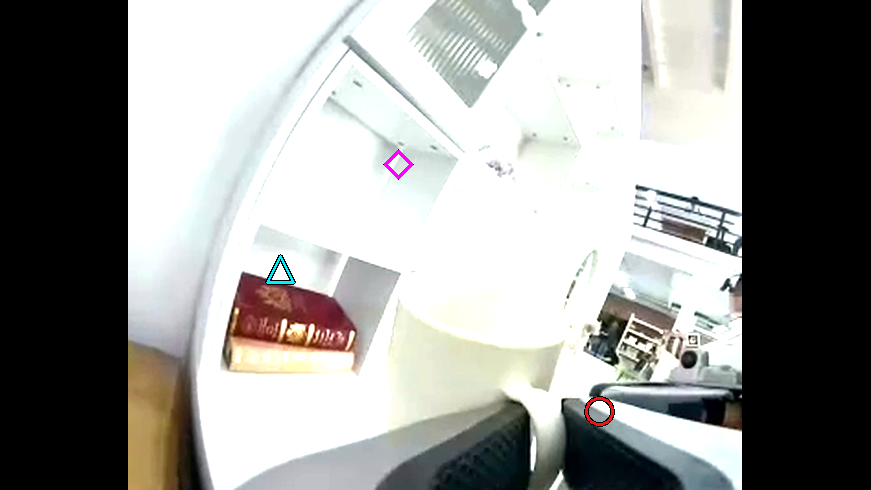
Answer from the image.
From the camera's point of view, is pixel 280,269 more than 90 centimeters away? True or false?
False
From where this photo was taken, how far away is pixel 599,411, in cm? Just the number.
7.6
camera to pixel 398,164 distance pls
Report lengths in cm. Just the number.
68.0
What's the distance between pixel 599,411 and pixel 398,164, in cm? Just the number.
66.9
